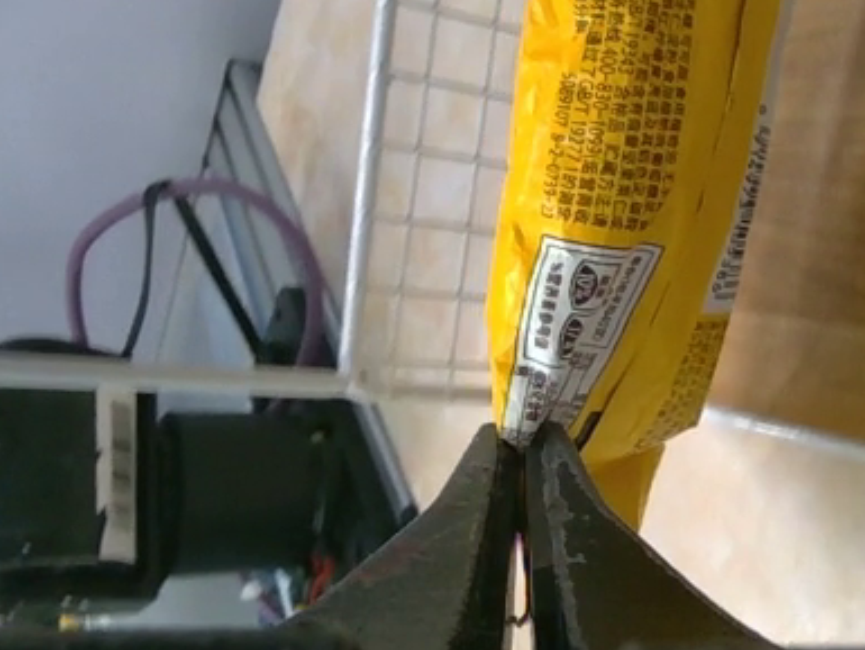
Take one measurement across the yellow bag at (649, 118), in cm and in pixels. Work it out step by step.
Real span ≈ 3.6 cm
Endpoints: (516, 94), (767, 141)
Span in the image = √((767 − 516)² + (141 − 94)²) = 255 px
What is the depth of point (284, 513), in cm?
35.5
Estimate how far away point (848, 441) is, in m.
0.175
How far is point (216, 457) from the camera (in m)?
0.345
